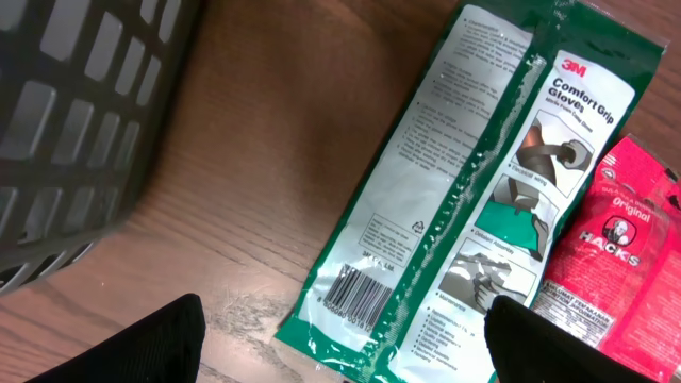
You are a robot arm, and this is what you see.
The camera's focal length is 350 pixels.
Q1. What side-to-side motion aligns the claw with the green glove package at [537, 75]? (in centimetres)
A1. 12.8 to the right

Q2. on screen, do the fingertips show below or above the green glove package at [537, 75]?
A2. below

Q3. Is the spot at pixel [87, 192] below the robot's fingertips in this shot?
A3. no

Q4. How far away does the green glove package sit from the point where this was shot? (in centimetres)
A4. 22.1

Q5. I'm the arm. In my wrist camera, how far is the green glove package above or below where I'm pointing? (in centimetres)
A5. 4.5 up

